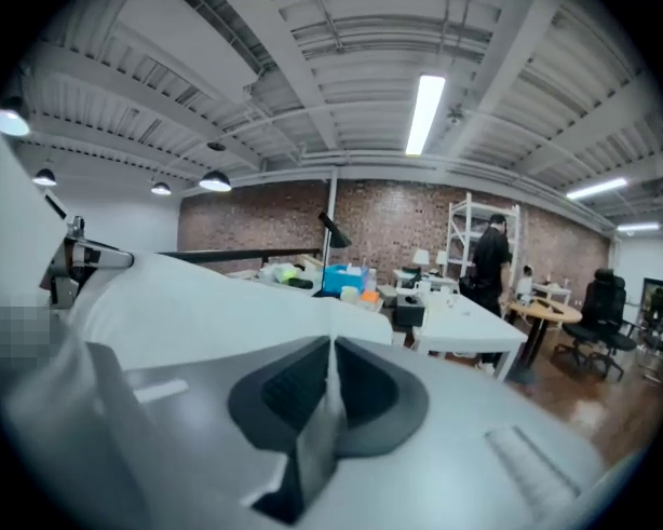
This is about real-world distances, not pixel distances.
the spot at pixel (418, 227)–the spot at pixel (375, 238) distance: 2.6 feet.
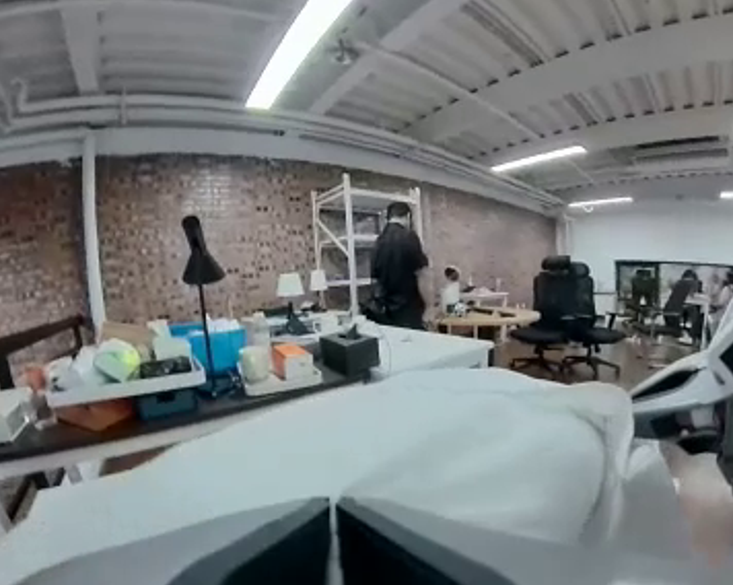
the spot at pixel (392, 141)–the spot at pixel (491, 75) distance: 4.1 feet.
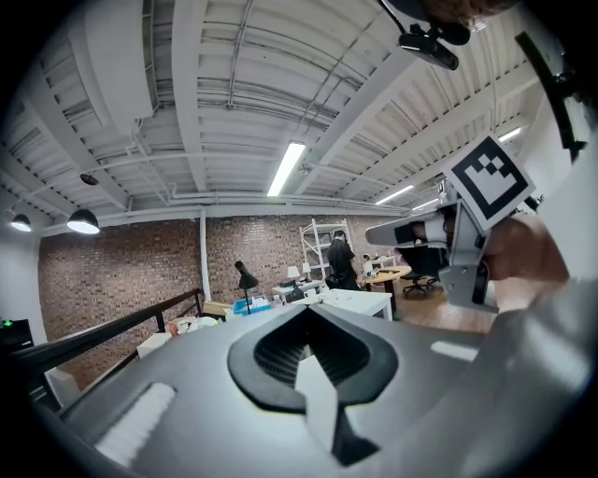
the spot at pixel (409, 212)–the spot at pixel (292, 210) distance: 17.1 feet.
